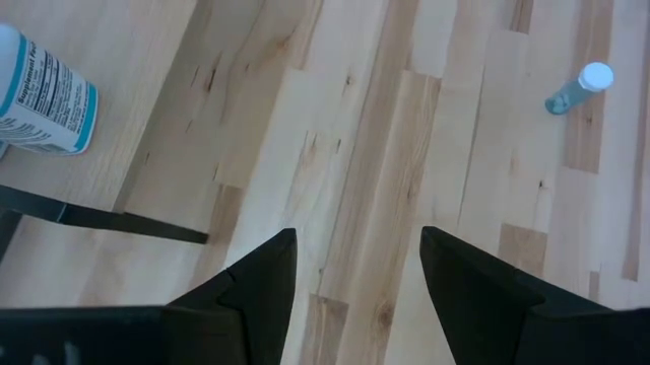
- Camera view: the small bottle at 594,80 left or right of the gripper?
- right
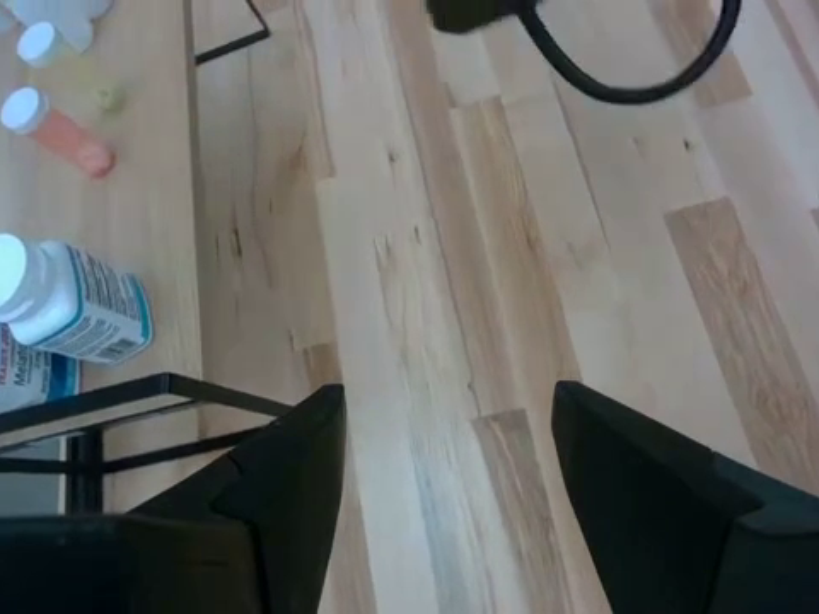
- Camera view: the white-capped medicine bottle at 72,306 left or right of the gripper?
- left
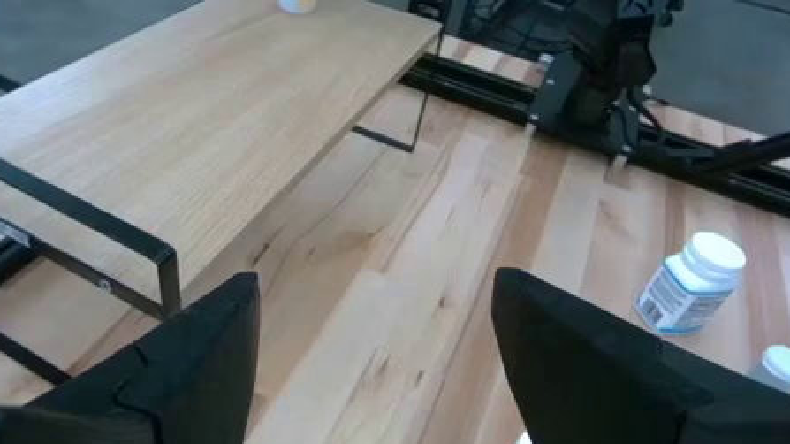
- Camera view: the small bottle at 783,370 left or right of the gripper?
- right
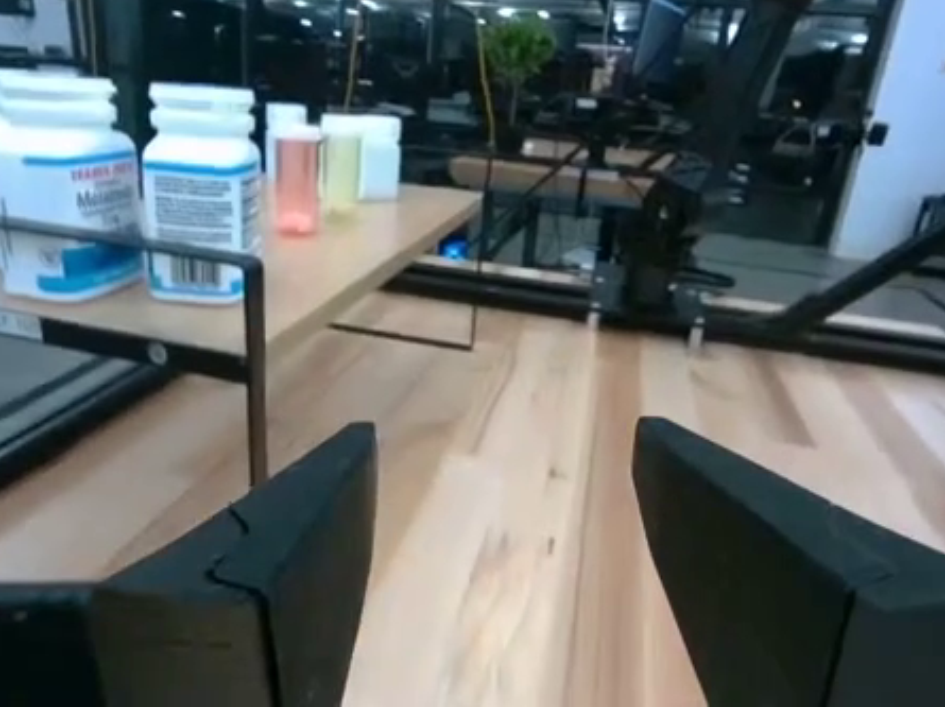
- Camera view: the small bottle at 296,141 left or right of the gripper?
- left
